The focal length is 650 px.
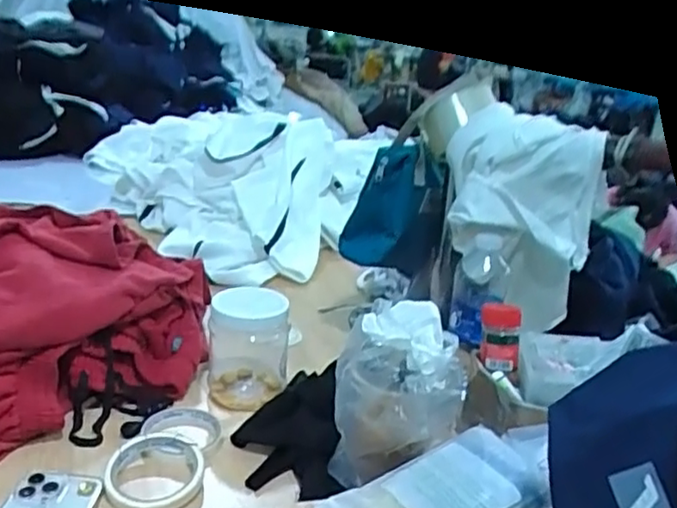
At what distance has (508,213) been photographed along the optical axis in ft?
2.61

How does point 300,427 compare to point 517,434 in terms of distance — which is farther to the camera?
point 300,427

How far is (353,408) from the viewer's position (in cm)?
58.5

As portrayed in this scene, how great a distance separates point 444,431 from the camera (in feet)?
2.08

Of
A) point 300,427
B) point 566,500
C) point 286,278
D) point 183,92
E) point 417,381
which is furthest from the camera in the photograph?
point 183,92

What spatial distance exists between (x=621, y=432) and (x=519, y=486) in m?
0.13

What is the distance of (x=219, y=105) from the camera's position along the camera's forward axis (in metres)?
2.63

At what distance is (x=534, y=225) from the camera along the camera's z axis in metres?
0.80

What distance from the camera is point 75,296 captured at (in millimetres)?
721

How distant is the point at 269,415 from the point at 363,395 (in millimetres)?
187

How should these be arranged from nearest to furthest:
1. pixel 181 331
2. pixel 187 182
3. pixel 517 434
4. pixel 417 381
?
pixel 417 381
pixel 517 434
pixel 181 331
pixel 187 182

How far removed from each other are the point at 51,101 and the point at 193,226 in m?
0.76

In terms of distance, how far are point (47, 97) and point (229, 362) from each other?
1.25 m

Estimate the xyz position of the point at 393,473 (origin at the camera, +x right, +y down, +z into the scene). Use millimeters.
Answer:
(48, 191, 571)

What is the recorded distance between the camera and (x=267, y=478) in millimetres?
649

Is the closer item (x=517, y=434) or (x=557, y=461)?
(x=557, y=461)

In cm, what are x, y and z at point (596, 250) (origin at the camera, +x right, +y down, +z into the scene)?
(34.9, -0.5, 90.7)

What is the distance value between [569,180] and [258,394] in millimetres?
444

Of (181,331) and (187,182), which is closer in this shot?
(181,331)

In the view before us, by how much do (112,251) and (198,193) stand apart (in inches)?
20.32

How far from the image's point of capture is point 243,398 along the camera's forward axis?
2.550 feet

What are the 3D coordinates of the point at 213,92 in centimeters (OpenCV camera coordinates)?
(-47.9, -61.9, 246.7)

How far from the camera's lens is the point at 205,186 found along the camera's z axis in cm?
127.4
